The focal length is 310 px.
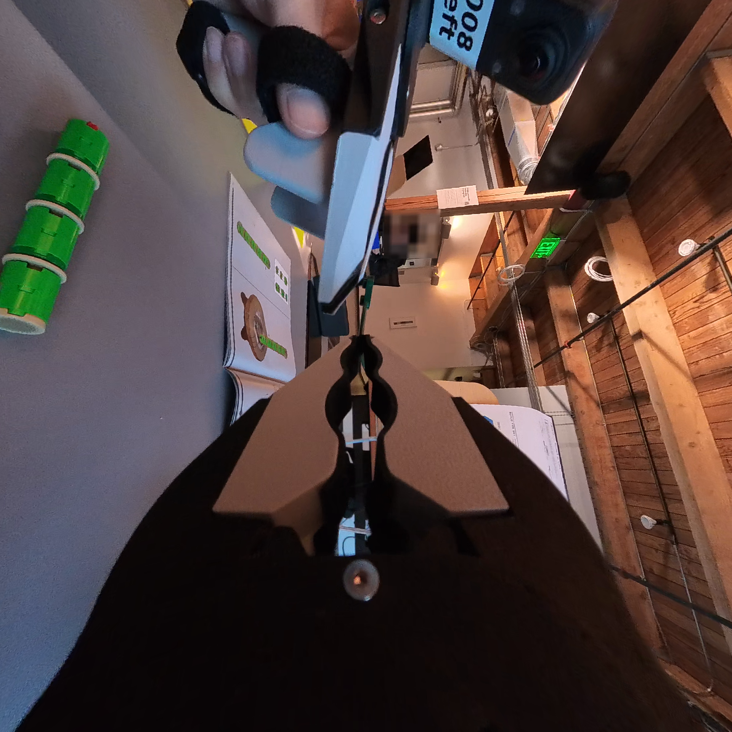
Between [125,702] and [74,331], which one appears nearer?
[125,702]

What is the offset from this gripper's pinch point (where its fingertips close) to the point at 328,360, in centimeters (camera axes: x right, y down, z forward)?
(-1.2, 1.1, -3.9)

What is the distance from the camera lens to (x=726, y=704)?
2488 mm

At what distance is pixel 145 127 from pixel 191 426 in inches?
7.64

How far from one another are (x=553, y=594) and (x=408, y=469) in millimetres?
33

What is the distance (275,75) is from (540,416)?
0.64 m

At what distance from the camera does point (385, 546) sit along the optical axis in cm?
44.2

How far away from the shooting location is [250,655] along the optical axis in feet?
0.14

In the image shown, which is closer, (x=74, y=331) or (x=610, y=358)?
(x=74, y=331)

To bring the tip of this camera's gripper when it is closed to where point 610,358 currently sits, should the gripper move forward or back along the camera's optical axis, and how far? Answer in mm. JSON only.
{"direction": "forward", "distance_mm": 3491}

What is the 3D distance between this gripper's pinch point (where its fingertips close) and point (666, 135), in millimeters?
4214

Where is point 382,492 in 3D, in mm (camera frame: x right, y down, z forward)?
(4, 31, 76)

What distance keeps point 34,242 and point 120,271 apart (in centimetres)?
5.3

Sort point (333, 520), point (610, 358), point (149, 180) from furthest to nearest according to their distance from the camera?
point (610, 358)
point (149, 180)
point (333, 520)

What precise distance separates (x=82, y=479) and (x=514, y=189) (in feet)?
13.84

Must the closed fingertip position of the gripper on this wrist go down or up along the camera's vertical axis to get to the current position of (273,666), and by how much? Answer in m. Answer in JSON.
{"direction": "down", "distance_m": 0.054}

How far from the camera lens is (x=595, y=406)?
3858mm

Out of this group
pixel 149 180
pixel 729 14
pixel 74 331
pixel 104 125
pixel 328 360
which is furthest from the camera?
pixel 729 14

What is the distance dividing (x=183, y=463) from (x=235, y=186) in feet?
0.86

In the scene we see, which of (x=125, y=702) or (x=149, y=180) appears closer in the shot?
(x=125, y=702)

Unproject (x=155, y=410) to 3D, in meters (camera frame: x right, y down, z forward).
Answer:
(-0.128, 0.027, 0.186)

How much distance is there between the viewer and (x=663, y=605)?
309.6 cm

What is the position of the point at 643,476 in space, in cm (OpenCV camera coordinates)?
(292.9, 116.5, 324.3)

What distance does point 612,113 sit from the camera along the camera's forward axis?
2522 mm

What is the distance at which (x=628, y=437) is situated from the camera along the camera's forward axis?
3.43 metres

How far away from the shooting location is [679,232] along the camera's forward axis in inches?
107.57

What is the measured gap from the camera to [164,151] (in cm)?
20.7
